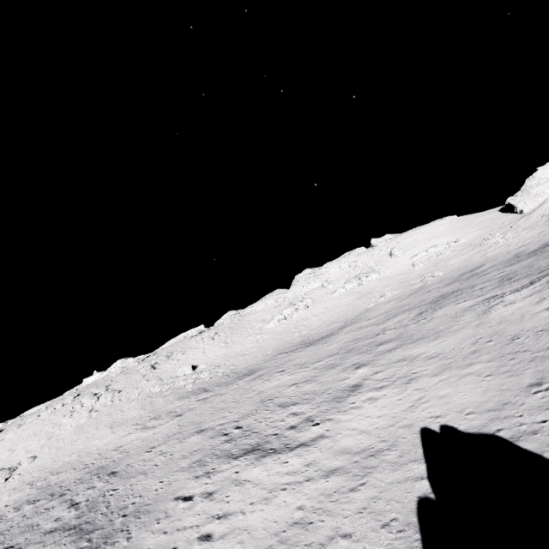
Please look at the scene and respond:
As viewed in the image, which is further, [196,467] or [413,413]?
[196,467]

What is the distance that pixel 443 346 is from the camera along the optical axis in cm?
1850

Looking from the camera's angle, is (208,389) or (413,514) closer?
(413,514)

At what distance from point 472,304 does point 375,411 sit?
14333mm

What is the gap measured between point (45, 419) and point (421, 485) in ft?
175

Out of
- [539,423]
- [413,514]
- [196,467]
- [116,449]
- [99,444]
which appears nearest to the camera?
[413,514]

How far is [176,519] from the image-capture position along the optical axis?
12.8 metres

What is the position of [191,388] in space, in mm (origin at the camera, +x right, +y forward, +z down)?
(-11403, 37812, 15657)

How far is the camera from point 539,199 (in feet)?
168

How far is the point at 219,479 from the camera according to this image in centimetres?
1476

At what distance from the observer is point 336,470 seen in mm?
12227

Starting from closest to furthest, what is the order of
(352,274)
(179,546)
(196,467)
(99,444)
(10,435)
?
(179,546) → (196,467) → (99,444) → (10,435) → (352,274)

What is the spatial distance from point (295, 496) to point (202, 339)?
48.5 m

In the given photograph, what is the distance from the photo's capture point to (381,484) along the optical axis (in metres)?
10.5

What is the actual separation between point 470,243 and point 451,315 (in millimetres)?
38749

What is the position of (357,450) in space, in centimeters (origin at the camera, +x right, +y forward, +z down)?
(390, 1294, 831)

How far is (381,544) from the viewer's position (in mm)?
8234

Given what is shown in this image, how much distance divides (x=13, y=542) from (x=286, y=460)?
16.8 meters

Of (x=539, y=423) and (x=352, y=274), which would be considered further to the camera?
(x=352, y=274)

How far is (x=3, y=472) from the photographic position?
2981 centimetres

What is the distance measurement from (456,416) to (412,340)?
10150 millimetres

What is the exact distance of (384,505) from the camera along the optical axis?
9492mm

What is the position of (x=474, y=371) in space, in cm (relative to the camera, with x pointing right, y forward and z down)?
(1045, 1432, 508)
